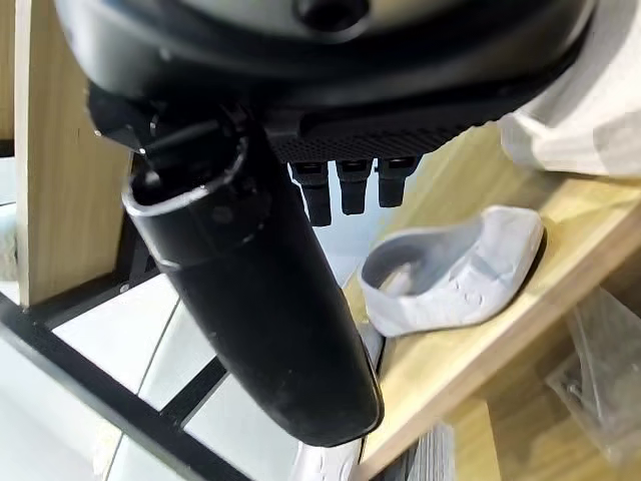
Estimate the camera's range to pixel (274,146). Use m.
0.06 meters.
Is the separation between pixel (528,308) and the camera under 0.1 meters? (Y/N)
N.
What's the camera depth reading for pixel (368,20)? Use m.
0.04 meters.
